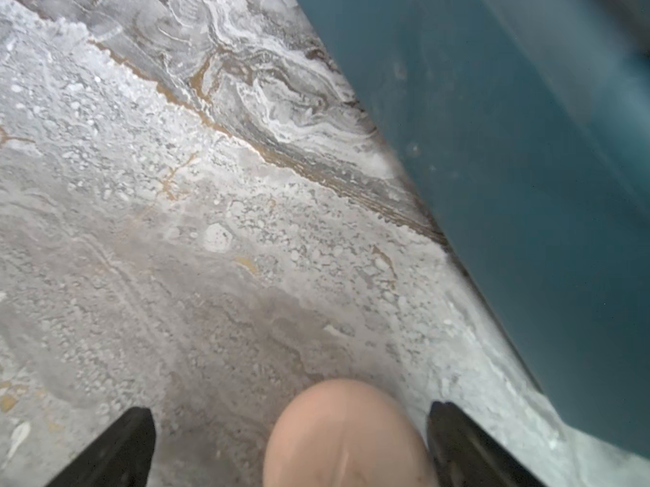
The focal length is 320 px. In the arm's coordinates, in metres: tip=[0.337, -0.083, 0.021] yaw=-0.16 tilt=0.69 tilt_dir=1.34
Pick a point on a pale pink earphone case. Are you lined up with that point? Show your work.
Pale pink earphone case: pixel (347, 447)
Spot straight below the gripper: (289, 402)
Gap right in the picture ≈ 0.015 m
Gap up in the picture ≈ -0.007 m
Picture right, in the arm's axes = (cos(yaw), sin(yaw)) = (cos(-0.16), sin(-0.16)) = (0.987, -0.159)
Picture up, in the arm's axes = (-sin(yaw), cos(yaw)) = (0.159, 0.987)
Move = gap right × picture right + gap up × picture up = 0.015 × (0.987, -0.159) + (-0.007) × (0.159, 0.987) = (0.014, -0.009) m
Target = tip + move = (0.337, -0.083) + (0.014, -0.009) = (0.351, -0.092) m
Distance to move = √(0.014² + (-0.009)²) = 0.017 m
Lined up (within 0.02 m)? 0.017 < 0.02, so yes
